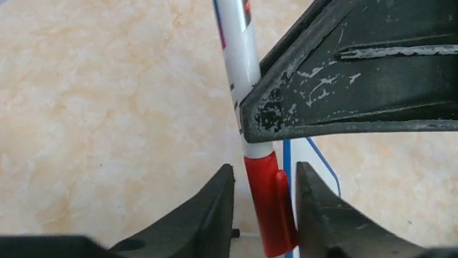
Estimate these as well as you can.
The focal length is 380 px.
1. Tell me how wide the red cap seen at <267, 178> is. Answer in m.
approximately 0.012 meters
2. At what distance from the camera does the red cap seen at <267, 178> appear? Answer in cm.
approximately 12.2 centimeters
